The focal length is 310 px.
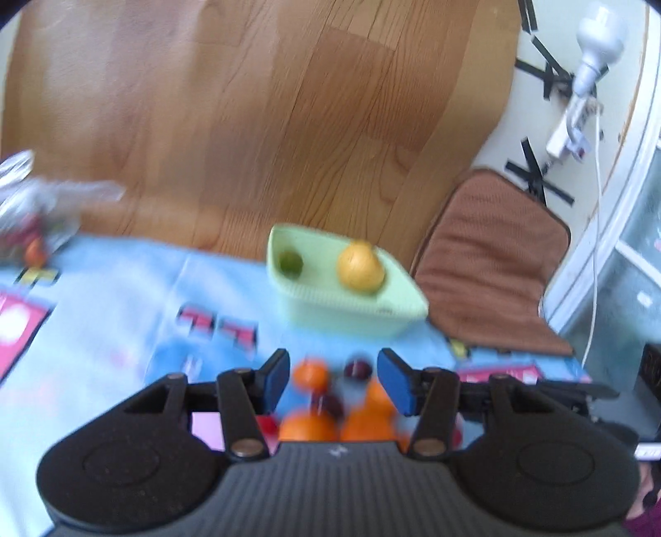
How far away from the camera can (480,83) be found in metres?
0.316

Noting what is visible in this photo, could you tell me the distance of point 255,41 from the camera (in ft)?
0.854

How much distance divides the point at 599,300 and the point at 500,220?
37.2 centimetres

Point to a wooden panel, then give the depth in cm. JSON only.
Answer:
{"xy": [248, 103], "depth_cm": 30.7}

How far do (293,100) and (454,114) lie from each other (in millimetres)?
208

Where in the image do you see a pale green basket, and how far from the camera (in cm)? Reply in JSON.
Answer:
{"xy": [355, 308], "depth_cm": 27.7}

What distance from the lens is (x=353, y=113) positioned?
1.090 feet

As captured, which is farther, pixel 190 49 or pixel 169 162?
pixel 169 162

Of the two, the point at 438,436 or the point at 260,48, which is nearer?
the point at 438,436

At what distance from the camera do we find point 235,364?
0.234 meters

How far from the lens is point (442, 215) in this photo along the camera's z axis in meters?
0.446

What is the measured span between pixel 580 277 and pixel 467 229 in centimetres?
37.6

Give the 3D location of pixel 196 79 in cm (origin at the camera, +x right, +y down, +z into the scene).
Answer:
(-16.7, -24.0, 27.5)

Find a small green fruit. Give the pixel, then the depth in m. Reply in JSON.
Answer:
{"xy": [290, 263], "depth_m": 0.391}

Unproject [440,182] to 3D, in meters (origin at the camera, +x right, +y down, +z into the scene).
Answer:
(0.150, -0.149, 0.421)

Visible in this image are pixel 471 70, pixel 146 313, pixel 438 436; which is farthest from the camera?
pixel 471 70

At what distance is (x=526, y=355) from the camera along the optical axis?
0.405 metres

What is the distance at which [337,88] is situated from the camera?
309 millimetres

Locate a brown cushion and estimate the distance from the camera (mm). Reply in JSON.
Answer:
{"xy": [491, 264], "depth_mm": 506}

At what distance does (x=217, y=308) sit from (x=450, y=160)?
36.1 centimetres

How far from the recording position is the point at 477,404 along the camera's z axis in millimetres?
88

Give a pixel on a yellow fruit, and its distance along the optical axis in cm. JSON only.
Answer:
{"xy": [360, 267], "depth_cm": 37.8}

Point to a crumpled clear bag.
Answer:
(37, 207)
